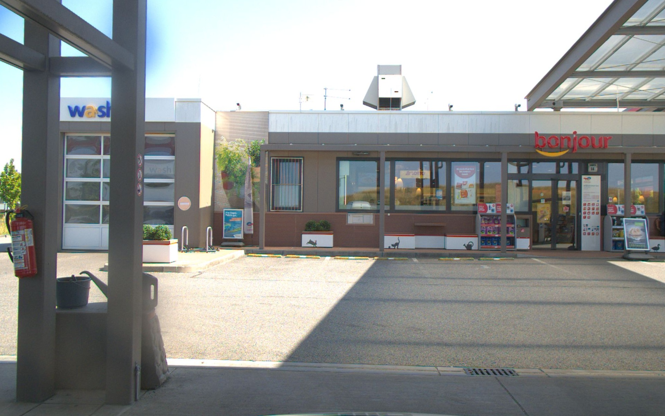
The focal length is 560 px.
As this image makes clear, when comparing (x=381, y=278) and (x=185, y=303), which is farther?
(x=381, y=278)

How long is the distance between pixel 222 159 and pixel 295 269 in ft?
22.6

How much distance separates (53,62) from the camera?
14.0 feet

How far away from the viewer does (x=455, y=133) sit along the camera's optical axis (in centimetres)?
1854

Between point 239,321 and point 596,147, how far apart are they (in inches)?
524

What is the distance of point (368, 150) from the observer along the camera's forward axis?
1704 centimetres

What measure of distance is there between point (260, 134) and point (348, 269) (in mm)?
7066

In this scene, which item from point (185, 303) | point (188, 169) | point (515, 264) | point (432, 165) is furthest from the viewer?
point (432, 165)

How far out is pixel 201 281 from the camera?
11.0 m

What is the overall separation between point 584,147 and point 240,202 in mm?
10957

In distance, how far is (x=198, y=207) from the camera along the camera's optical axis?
17075 mm

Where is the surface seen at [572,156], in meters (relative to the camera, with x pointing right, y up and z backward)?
(7.72, 1.50, -18.40)

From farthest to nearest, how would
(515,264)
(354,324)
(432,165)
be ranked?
(432,165) > (515,264) > (354,324)

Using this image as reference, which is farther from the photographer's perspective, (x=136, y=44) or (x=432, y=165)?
(x=432, y=165)

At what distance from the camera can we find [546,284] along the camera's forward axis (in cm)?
1132

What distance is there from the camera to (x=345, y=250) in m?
17.0

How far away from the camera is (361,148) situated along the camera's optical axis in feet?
55.9

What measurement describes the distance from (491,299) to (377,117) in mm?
10250

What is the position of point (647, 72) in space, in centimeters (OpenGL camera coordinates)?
(866, 353, -1567)

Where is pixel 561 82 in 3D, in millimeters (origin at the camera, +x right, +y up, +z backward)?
(6333, 3289, -15852)

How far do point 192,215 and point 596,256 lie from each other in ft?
40.1

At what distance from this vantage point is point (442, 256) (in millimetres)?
16748

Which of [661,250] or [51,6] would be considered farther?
[661,250]
